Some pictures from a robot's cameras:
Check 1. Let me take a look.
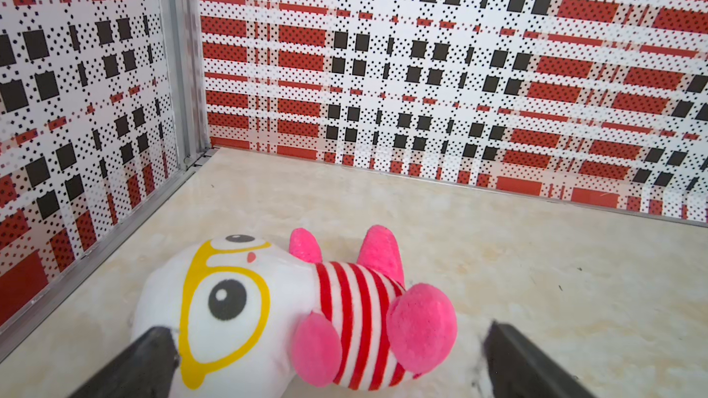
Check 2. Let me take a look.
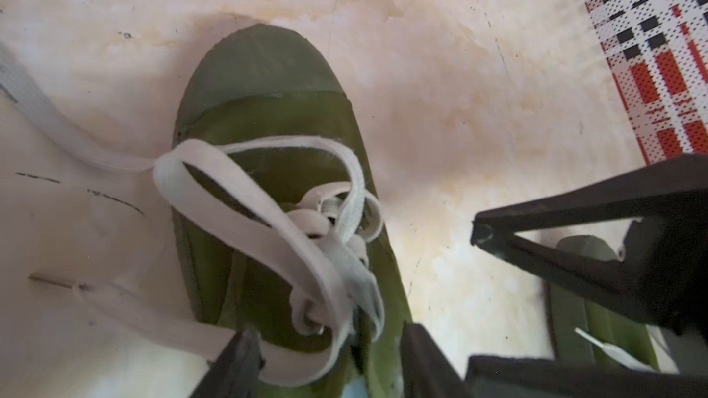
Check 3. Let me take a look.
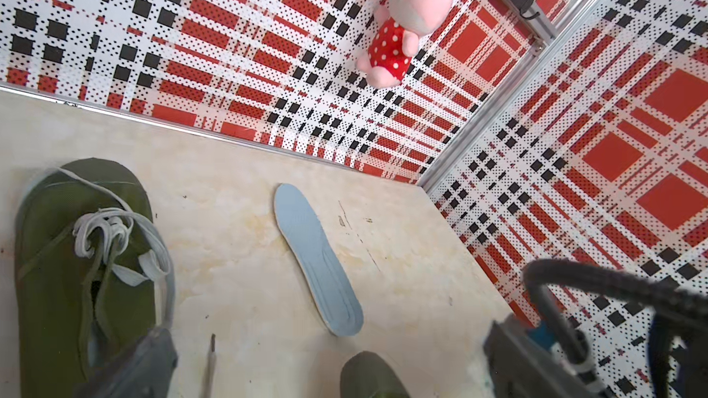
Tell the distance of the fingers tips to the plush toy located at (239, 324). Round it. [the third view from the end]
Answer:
4 inches.
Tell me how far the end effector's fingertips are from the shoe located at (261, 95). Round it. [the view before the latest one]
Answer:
4 inches.
